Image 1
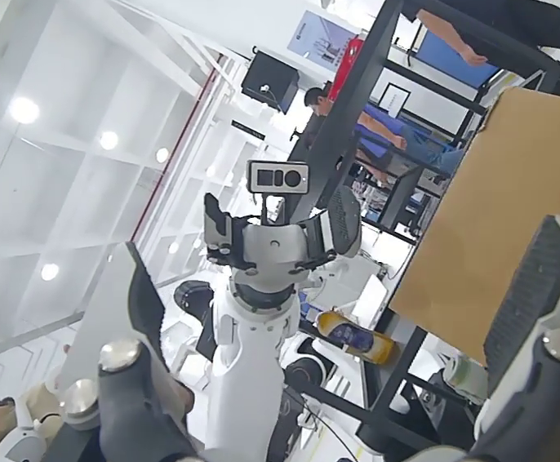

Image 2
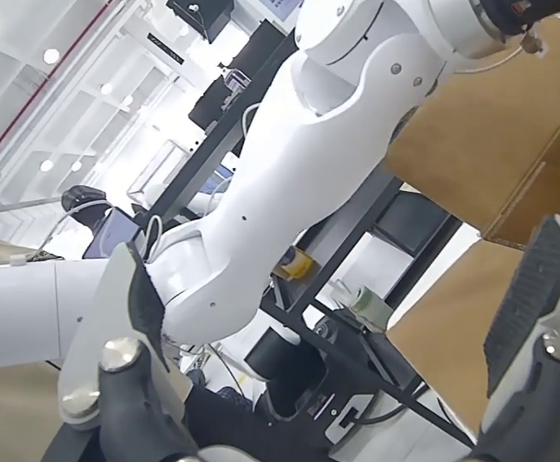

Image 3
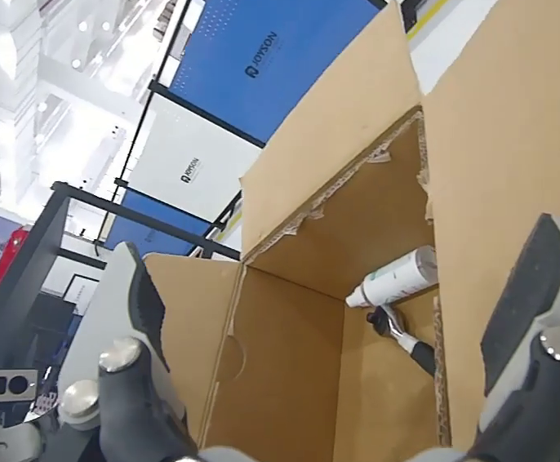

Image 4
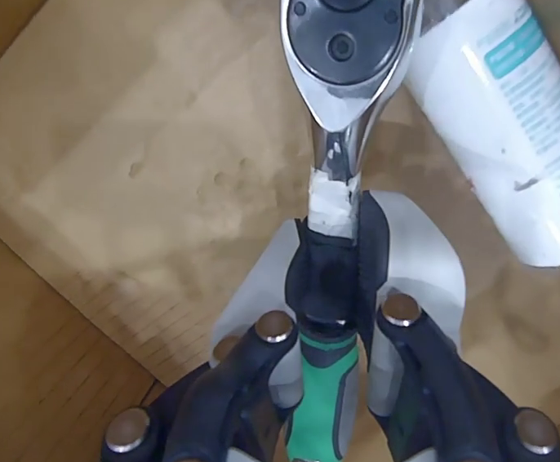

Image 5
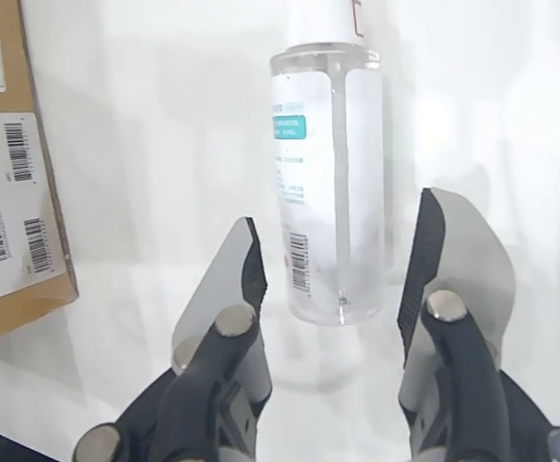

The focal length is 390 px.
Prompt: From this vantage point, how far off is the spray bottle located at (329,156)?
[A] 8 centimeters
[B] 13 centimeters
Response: B

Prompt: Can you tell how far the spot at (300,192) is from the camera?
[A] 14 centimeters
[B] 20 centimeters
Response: A

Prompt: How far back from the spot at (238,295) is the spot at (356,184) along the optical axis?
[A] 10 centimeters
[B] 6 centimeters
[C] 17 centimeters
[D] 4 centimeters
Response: D

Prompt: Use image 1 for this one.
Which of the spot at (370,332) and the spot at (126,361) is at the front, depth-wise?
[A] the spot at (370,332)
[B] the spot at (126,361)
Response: B

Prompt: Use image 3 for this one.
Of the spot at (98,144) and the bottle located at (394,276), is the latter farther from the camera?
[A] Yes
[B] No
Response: B

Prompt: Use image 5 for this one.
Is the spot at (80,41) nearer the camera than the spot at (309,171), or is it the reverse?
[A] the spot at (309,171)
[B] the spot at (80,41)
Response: A

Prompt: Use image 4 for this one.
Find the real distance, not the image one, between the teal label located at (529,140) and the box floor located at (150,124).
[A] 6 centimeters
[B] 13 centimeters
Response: B

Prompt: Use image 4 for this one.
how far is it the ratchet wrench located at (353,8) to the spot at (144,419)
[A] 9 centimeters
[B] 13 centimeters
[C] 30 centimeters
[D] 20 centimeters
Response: A

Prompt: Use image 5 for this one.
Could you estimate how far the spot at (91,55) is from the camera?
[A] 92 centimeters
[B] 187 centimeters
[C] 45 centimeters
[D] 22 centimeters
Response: D

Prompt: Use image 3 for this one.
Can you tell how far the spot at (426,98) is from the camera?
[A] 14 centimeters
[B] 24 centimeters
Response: B

